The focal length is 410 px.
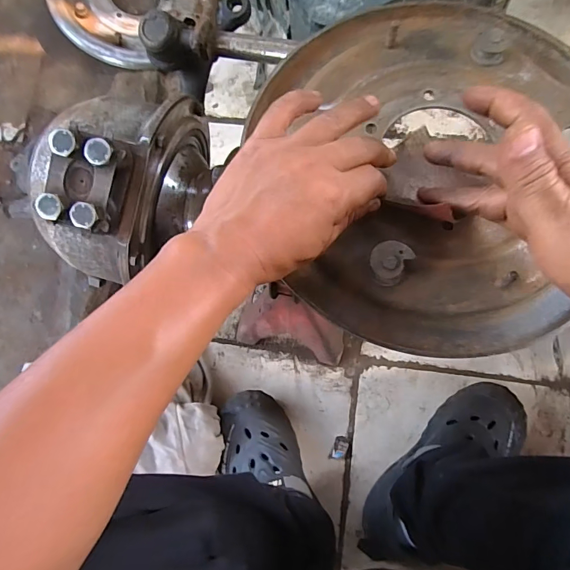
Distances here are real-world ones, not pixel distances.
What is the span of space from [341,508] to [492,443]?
9.10 inches

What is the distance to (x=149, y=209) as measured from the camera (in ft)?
1.088

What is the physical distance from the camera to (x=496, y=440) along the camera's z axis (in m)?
0.542

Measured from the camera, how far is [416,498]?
46.9 centimetres

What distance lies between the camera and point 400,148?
13.02 inches

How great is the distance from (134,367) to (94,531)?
0.077m

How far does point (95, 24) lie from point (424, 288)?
2.540 ft

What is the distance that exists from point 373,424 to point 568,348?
1.065ft

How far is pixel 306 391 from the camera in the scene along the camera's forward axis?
637 millimetres

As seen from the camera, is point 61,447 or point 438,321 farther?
point 438,321

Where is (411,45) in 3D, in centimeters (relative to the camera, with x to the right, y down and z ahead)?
(10.7, -20.0, 34.2)

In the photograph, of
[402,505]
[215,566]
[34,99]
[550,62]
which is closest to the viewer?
[215,566]

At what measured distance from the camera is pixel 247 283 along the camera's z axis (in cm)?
24.5

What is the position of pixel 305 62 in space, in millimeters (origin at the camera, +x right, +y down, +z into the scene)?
(19, -192, 358)

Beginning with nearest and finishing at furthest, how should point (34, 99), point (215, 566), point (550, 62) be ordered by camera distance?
point (215, 566)
point (550, 62)
point (34, 99)

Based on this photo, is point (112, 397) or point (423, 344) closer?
point (112, 397)

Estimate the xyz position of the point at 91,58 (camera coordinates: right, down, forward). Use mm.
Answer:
(-351, -413, 772)

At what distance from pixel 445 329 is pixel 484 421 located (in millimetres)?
340

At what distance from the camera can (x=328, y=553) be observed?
19.15 inches

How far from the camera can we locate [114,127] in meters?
0.330

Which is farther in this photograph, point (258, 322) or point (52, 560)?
point (258, 322)

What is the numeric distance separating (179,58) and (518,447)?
0.634 meters

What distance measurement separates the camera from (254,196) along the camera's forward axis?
240 mm
